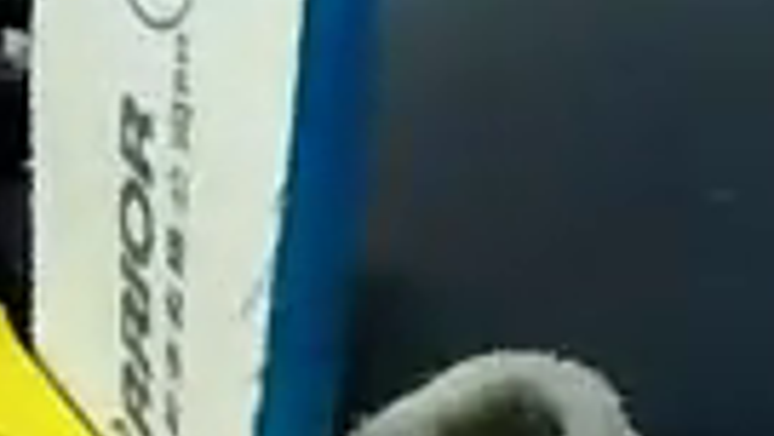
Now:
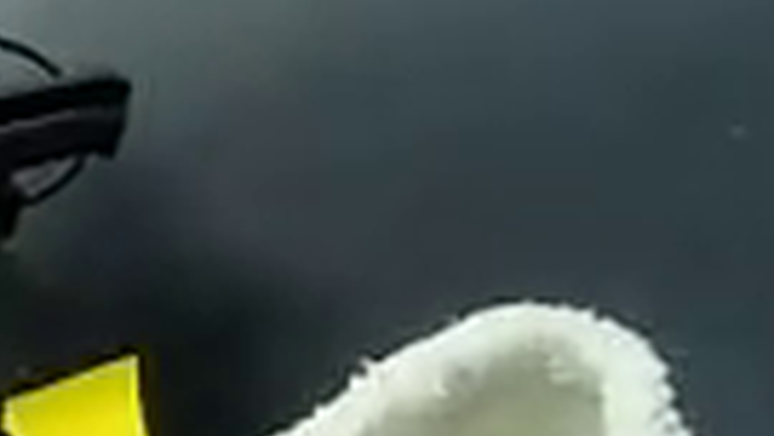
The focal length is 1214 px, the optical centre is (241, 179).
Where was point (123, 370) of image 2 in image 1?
moved
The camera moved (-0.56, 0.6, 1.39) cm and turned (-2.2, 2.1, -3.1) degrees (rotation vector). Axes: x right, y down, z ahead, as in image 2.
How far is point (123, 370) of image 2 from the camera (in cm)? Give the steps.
Match in image 1: it moved, so can't triangulate
Depth by eye ≈ 14.8 cm
